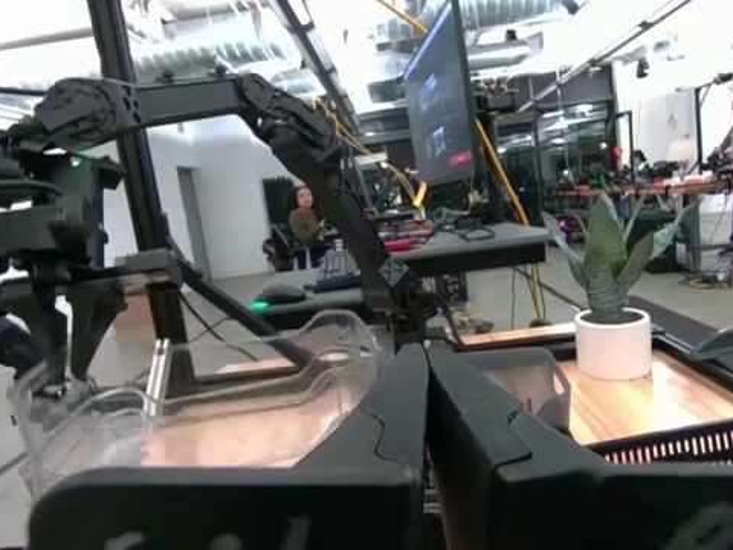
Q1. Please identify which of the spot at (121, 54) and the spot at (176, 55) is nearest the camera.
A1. the spot at (121, 54)

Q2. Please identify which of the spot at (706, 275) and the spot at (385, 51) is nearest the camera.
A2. the spot at (706, 275)

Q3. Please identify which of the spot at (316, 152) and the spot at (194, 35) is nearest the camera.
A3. the spot at (316, 152)

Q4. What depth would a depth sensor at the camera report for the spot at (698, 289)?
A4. about 3.28 metres

